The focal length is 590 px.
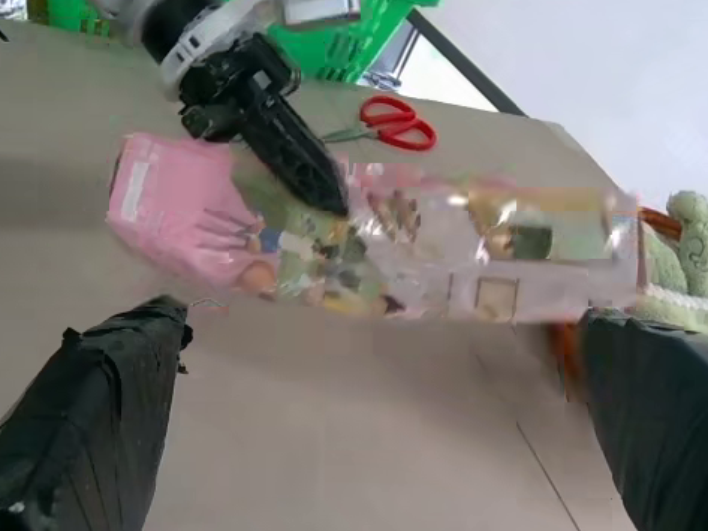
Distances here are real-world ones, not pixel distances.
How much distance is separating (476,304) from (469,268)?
0.02 metres

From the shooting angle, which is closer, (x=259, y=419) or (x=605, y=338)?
(x=605, y=338)

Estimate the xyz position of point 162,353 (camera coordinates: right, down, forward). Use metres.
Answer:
(-0.029, 0.013, 0.087)

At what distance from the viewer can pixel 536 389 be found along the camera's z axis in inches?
15.95

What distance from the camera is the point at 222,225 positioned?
305mm

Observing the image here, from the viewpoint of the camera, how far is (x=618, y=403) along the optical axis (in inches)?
3.45

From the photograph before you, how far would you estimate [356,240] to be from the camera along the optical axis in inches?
12.00

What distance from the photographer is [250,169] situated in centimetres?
30.5

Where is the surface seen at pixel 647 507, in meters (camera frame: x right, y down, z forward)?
(0.040, 0.033, 0.080)

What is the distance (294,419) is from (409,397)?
79 mm

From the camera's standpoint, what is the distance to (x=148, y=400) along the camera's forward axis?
0.08 metres

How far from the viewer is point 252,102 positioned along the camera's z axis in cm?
29.1

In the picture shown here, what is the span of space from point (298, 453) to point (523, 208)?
171mm

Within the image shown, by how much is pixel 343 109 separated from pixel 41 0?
0.979ft

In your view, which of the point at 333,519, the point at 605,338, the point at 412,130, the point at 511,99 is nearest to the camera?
the point at 605,338

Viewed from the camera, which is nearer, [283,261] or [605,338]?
[605,338]

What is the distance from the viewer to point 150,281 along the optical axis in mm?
345

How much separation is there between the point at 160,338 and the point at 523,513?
300 mm

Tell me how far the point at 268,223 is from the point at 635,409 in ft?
0.79

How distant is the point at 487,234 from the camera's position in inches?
11.87

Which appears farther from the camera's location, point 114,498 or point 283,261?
point 283,261

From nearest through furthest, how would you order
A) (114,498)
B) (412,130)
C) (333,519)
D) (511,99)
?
1. (114,498)
2. (333,519)
3. (412,130)
4. (511,99)

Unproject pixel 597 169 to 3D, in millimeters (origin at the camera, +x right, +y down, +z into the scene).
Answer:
(303, -119, 750)
